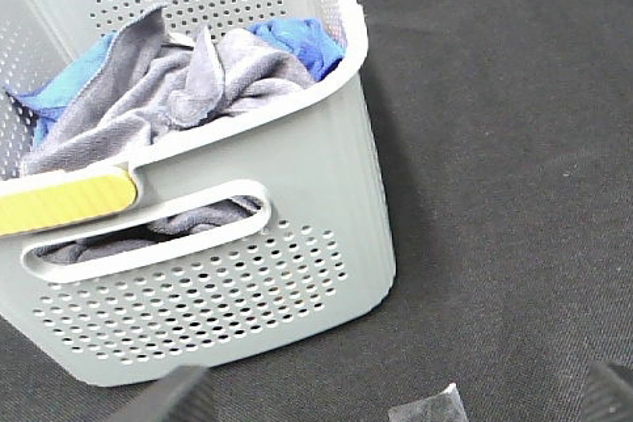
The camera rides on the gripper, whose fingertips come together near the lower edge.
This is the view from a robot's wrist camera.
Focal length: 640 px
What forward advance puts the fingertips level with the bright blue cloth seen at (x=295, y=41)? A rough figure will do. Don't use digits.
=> Forty-three centimetres.
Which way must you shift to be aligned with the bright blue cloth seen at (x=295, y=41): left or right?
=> Left.
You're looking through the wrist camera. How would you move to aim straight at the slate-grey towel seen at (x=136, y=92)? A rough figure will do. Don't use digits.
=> Left by eighteen centimetres / up by one centimetre.
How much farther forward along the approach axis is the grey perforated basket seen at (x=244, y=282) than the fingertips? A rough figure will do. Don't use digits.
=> Twenty-three centimetres.
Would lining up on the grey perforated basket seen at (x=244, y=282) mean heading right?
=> No.
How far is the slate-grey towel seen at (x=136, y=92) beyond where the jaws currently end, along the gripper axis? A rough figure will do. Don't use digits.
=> Thirty-six centimetres.
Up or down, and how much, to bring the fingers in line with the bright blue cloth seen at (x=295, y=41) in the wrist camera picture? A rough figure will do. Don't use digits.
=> Up by four centimetres.
